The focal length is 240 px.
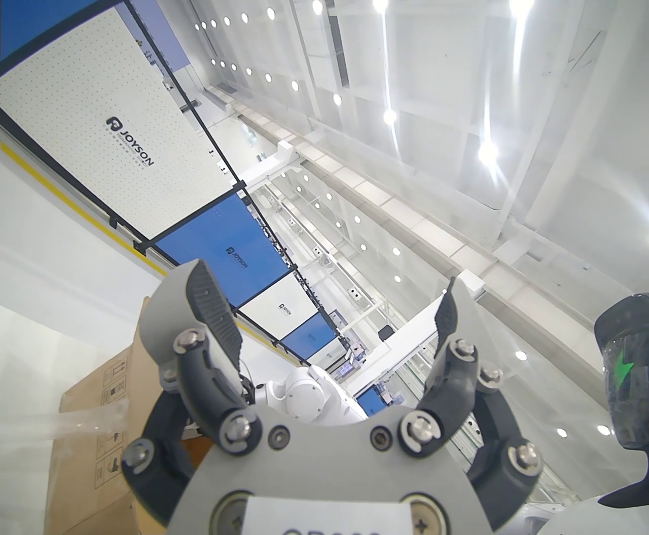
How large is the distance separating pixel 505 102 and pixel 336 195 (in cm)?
753.7

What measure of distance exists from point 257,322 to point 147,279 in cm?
204.6

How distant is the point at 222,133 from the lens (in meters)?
12.394

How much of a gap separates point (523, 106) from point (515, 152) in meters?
1.289

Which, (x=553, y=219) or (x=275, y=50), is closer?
(x=553, y=219)

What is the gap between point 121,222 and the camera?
6.633 feet

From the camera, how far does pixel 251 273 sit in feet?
10.617

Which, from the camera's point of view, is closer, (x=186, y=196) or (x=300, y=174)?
(x=186, y=196)

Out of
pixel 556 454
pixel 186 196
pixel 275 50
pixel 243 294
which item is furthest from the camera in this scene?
pixel 275 50

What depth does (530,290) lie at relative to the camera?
754.0 centimetres

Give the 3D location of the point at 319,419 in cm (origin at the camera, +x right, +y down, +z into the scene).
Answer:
(-2.3, 30.1, 47.0)

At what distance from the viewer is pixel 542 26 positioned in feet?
15.659

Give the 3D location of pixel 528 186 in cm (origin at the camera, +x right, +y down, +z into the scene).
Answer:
(611.6, -251.7, 724.4)

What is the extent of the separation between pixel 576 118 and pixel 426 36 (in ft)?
15.924

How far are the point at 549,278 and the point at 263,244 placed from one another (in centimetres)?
940.4

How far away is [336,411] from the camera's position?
47.5 cm

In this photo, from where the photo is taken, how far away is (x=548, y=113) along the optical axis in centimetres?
566.2

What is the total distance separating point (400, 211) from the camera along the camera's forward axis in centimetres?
1019.7

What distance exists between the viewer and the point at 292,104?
12.400 meters

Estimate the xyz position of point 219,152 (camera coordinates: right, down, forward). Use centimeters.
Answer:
(-102.1, -105.1, 216.8)

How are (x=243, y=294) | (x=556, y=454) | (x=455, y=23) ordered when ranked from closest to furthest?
1. (x=243, y=294)
2. (x=455, y=23)
3. (x=556, y=454)

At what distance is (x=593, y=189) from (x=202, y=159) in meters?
8.565

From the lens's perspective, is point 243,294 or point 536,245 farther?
point 536,245
